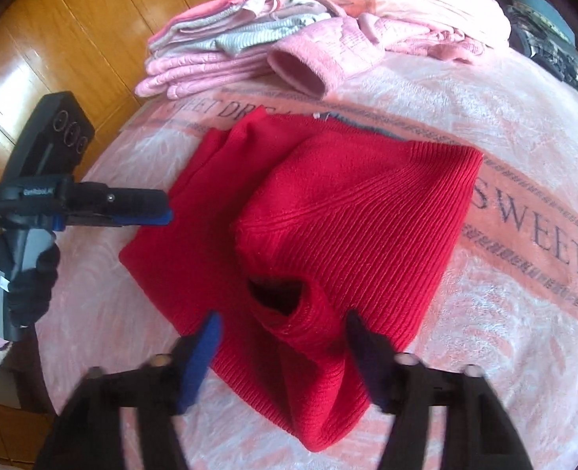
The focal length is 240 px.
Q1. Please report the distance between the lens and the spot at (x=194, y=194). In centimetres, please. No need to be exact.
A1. roughly 25 cm

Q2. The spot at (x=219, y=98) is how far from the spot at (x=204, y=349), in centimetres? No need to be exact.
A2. roughly 44 cm

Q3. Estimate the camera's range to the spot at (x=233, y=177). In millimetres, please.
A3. roughly 239 mm

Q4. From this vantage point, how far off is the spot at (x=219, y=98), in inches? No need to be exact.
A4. roughly 15 in

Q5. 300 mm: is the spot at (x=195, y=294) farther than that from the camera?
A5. no

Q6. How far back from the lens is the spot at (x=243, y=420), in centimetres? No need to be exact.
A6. roughly 14 cm

